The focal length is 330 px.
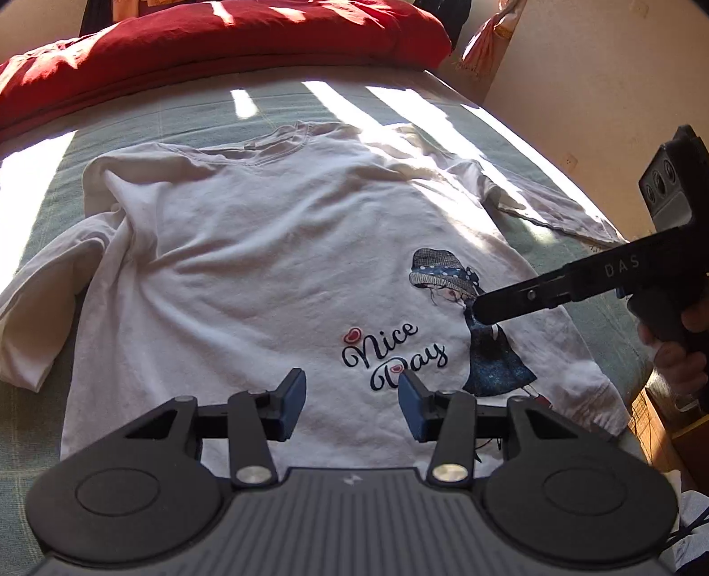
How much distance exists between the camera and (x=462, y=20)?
1.468 m

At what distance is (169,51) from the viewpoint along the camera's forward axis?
46.9 cm

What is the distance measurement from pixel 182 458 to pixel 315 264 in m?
0.223

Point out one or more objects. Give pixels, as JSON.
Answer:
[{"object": "green bedspread", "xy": [38, 211]}]

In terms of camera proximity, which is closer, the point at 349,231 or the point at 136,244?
the point at 136,244

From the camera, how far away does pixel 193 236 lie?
0.265 metres

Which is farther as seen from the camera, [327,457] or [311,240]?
[311,240]

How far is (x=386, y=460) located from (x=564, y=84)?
187.7cm

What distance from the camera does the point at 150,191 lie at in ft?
0.890

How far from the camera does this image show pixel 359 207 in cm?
33.2

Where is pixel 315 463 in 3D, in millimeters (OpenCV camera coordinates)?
(-23, 106, 181)

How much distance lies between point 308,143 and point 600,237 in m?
0.503

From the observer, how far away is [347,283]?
0.270 meters

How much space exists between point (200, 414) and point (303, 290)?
17.8 centimetres

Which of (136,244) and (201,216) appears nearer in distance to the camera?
(136,244)

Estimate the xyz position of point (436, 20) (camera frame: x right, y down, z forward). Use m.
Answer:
(0.241, -0.791, 0.728)

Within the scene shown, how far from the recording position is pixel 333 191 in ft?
1.097

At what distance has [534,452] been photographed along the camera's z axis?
0.059 metres
